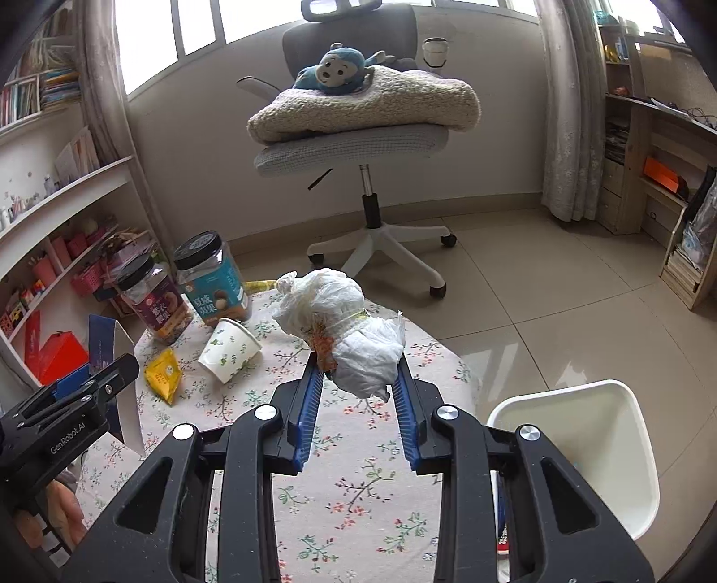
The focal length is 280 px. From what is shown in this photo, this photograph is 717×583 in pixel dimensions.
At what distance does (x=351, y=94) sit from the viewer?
0.537 meters

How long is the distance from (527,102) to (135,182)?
1998mm

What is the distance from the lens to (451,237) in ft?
3.404

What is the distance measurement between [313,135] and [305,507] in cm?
69.1

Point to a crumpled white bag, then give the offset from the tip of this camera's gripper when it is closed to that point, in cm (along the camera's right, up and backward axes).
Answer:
(345, 332), offset (-0.7, 2.0, 1.0)

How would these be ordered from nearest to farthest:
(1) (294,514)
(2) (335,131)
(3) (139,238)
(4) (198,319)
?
(1) (294,514), (4) (198,319), (2) (335,131), (3) (139,238)

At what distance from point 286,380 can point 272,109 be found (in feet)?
1.959

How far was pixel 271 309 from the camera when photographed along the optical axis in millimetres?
482

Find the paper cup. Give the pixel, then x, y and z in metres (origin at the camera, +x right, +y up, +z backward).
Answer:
[229,350], at (-0.184, -0.081, -0.357)

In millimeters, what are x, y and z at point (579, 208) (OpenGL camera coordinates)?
(1050, 401, -955)

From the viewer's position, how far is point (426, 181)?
1.219 meters

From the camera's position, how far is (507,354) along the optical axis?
2.030ft

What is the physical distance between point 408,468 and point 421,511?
51mm

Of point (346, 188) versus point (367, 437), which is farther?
point (346, 188)

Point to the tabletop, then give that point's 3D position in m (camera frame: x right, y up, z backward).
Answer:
[359, 485], at (0.000, -0.193, -0.231)

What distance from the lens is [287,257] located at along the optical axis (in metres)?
1.243

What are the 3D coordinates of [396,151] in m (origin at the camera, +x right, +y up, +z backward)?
(0.081, 0.305, -0.539)

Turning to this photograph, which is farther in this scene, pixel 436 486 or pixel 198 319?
pixel 198 319

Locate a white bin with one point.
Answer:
(596,453)

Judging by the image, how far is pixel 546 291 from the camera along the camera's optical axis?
2.490 feet

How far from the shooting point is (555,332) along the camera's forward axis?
62.8cm
